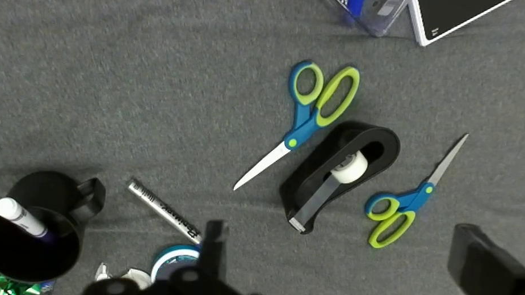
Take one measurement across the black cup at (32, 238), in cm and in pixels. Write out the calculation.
True size ≈ 11.9 cm
Endpoints: (13, 280), (64, 173)
Apparent size = sqrt((64 - 13)^2 + (280 - 173)^2) = 119 px
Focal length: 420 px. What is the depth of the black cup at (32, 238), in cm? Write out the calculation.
Depth = focal length * true size / apparent size = 420 * 11.9 / 119 = 42.0 cm
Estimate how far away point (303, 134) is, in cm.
51.5
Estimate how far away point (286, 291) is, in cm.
62.1
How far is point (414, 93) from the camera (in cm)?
54.4
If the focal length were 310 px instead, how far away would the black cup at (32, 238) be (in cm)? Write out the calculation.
Depth = focal length * true size / apparent size = 310 * 11.9 / 119 = 31.0 cm
